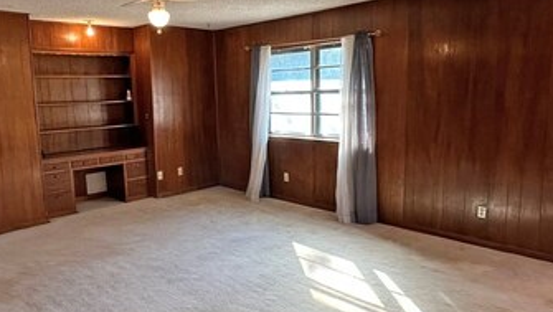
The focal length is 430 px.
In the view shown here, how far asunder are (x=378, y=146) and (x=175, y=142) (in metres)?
2.94

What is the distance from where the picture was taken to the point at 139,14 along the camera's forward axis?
191 inches

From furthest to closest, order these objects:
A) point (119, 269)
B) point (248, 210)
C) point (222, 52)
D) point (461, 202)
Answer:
point (222, 52) > point (248, 210) > point (461, 202) > point (119, 269)

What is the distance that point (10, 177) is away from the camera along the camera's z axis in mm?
4606

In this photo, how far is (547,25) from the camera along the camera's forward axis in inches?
143

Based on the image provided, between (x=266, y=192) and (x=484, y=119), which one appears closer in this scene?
(x=484, y=119)

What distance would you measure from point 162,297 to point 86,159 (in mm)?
3022

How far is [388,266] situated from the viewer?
368 cm

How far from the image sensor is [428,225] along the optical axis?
4.53 meters

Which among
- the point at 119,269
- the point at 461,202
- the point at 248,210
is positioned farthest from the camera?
the point at 248,210

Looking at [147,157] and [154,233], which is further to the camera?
[147,157]

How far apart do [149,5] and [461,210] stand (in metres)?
3.75

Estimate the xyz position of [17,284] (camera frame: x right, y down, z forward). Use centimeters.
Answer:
(-209, 103, 330)

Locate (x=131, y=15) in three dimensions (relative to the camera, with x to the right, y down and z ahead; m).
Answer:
(-1.75, -1.67, 4.96)

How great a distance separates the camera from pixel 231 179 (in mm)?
6584

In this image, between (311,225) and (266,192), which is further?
(266,192)

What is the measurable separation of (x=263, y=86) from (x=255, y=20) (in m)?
0.87

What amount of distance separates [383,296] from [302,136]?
2842 mm

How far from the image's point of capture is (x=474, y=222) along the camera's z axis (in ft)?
13.9

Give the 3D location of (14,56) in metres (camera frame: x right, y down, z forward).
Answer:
(-2.93, -1.10, 4.54)

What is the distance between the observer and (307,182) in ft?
18.4

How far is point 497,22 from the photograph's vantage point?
3.88 meters

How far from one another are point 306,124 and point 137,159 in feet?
7.90
